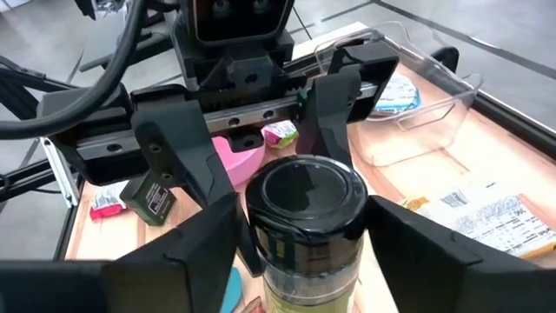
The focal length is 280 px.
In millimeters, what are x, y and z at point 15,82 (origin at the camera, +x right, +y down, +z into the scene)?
(-449, -130, 477)

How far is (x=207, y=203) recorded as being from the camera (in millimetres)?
117

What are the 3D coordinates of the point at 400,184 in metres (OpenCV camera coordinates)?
(0.175, 0.038, 0.405)

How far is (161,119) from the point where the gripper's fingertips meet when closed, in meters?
0.070

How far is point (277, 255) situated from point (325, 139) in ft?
0.207

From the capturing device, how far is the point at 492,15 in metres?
2.261

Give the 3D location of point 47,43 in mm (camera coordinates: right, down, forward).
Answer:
(-3028, -1497, 3663)

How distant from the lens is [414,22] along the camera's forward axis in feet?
8.034

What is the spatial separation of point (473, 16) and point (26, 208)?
3.718 m

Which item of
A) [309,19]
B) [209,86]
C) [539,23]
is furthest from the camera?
[309,19]

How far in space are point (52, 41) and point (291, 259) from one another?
494.3 centimetres

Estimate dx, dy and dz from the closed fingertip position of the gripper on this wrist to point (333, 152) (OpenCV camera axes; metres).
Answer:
(0.015, -0.021, 0.025)

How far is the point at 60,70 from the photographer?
303.0 centimetres

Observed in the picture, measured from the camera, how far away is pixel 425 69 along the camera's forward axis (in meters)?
0.526

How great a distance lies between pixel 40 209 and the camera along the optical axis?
188.9 centimetres

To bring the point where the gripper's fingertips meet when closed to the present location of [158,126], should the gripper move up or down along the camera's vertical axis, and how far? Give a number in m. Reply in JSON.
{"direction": "up", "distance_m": 0.032}

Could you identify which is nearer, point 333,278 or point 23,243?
point 333,278

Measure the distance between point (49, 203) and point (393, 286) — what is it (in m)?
2.453

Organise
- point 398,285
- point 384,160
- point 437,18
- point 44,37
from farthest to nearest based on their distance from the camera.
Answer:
1. point 44,37
2. point 437,18
3. point 384,160
4. point 398,285

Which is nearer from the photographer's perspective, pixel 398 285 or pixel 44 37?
pixel 398 285

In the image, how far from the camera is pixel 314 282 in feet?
0.323

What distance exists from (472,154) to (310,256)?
0.422 metres

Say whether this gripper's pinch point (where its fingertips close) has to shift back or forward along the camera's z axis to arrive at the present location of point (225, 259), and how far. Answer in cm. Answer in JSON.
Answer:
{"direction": "back", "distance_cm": 2.2}

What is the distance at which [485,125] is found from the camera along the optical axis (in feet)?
1.443

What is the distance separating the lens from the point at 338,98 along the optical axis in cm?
14.3

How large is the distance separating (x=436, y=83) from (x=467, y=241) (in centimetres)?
52.1

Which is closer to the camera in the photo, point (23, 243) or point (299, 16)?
point (23, 243)
